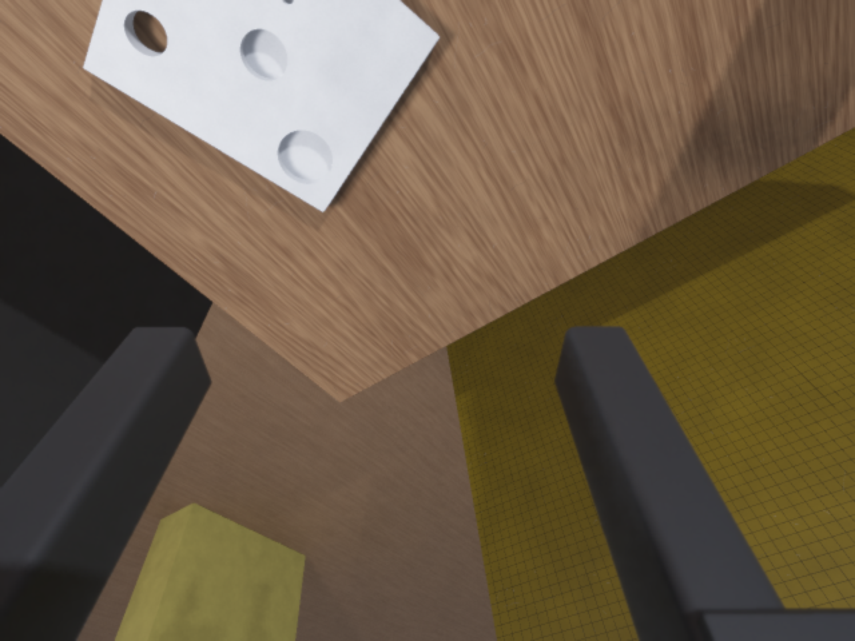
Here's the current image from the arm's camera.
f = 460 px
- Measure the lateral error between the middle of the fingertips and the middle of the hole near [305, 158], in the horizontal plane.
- Approximately 4.7cm
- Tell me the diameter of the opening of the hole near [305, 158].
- Approximately 3.1cm
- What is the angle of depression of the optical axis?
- Approximately 51°
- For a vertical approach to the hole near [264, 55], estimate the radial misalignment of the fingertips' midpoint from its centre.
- Approximately 6.5cm
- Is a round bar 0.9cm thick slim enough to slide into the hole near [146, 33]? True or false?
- True
